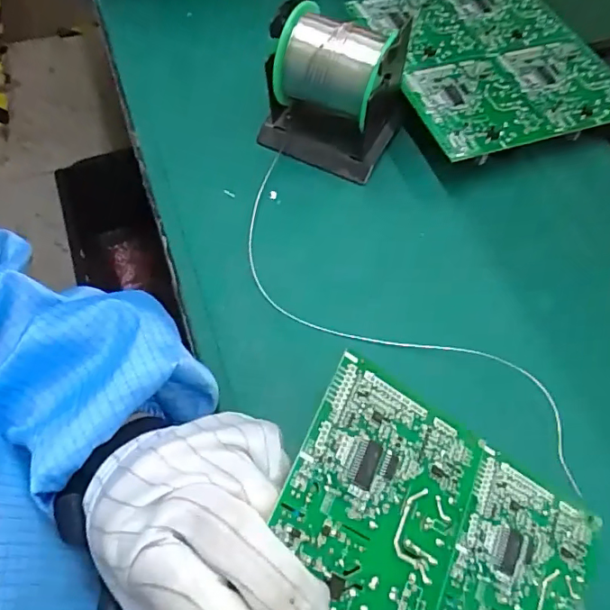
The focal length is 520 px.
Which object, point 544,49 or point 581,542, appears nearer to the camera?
point 581,542

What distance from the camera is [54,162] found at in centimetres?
141.5

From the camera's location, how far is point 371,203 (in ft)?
1.220

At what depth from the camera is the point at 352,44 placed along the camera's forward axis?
0.346 meters

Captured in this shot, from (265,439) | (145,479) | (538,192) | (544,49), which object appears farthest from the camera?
(544,49)

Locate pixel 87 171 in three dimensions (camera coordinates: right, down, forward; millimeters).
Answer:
(-456, -280, 1081)

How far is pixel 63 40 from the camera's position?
1575 millimetres

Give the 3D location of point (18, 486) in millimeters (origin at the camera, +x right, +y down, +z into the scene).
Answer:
(-127, 80, 225)

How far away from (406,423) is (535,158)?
252 mm

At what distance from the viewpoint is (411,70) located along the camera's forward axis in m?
0.405

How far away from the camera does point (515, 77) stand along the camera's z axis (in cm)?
41.2

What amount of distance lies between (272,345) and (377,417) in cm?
12.2

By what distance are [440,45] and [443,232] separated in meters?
0.179

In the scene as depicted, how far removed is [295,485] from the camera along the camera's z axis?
0.193 meters

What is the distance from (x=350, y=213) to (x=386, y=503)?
0.712 feet

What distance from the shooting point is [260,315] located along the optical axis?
332mm

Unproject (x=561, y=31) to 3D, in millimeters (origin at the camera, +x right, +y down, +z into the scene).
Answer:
(220, -234, 447)

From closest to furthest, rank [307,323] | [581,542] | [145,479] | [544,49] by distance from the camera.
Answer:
[145,479], [581,542], [307,323], [544,49]

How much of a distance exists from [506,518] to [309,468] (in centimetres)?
10.3

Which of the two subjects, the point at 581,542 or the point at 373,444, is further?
the point at 581,542

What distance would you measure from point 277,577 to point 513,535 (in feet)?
0.412

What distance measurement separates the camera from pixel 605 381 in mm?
319

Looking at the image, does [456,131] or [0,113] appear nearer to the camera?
[456,131]
